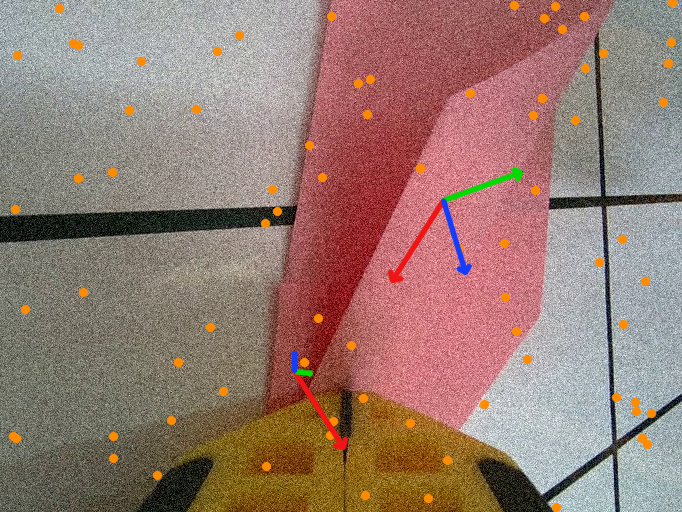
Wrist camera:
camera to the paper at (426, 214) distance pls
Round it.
around 0.10 m
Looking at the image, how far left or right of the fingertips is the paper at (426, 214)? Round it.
right by 0.02 m
